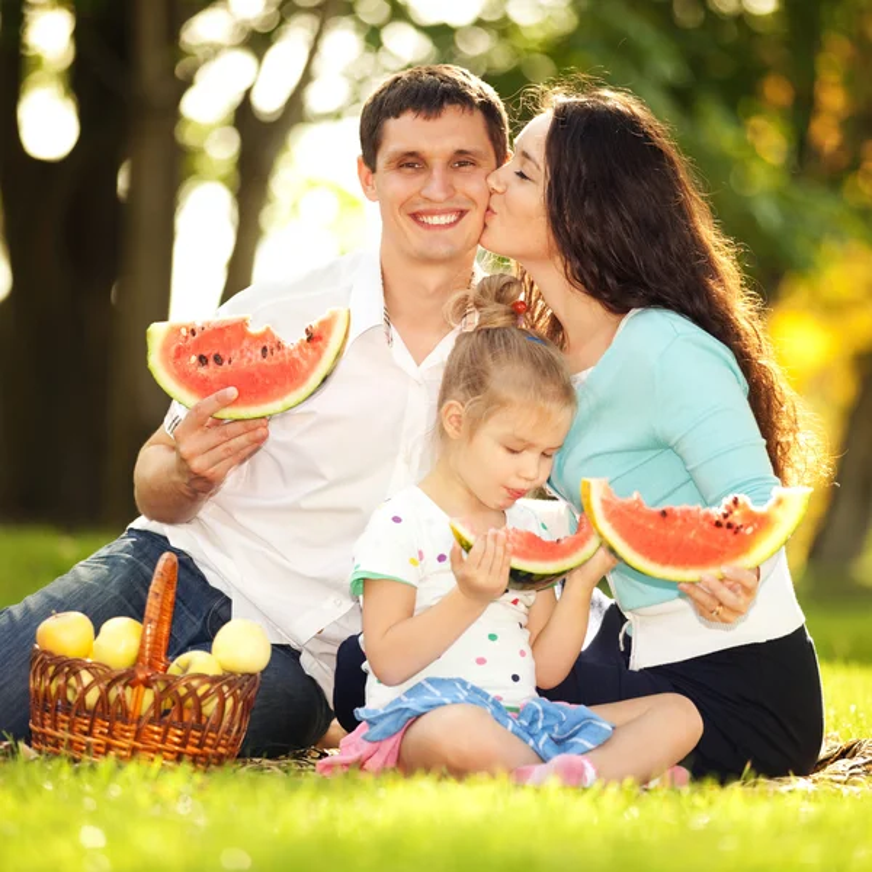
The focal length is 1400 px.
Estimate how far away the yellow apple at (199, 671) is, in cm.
413.7
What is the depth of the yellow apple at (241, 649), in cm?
418.4
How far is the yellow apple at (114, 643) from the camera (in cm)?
417.6
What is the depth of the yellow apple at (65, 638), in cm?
418.4
